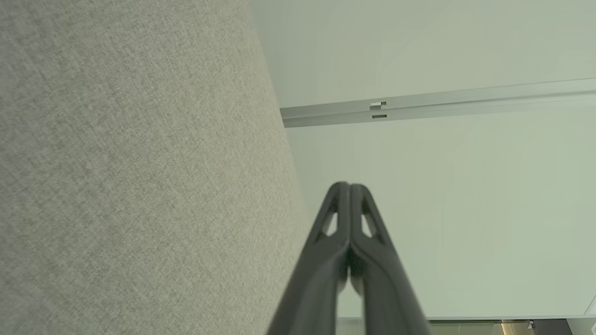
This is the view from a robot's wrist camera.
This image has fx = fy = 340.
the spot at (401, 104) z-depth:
27.8 inches.
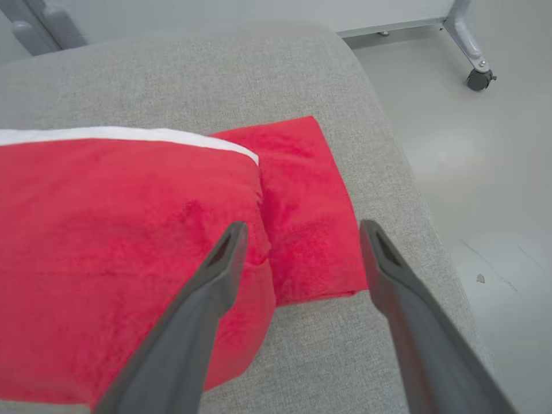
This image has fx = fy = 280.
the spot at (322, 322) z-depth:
7.0 inches.
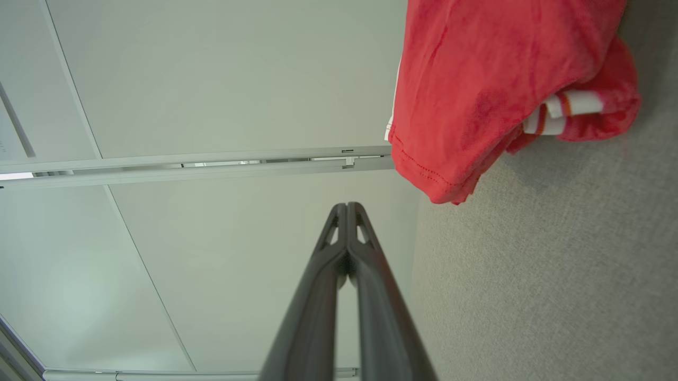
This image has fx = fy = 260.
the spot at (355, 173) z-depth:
18.2 inches.
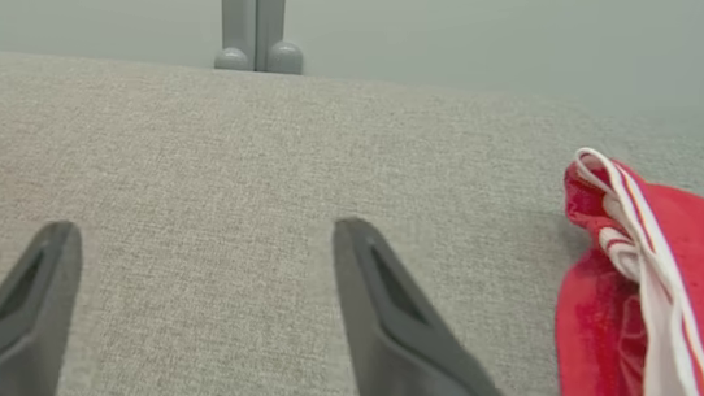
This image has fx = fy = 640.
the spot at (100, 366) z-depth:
7.4 inches.
